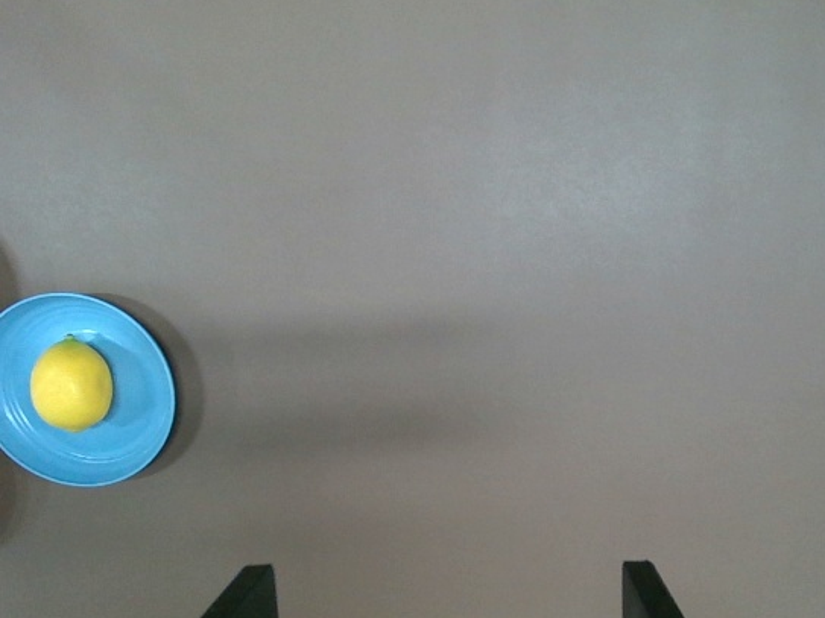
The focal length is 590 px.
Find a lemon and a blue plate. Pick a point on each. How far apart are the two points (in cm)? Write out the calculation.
Lemon: at (72, 390), depth ≈ 53.9 cm
Blue plate: at (107, 453), depth ≈ 59.9 cm
Difference across the image ≈ 6.8 cm
Depth difference = 59.9 − 53.9 = 6.0 cm
Distance = √(difference across the image² + depth difference²) = √(6.8² + 6.0²) = 9.1 cm
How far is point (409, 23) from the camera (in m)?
0.54
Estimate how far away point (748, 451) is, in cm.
60.8
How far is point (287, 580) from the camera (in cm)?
63.8
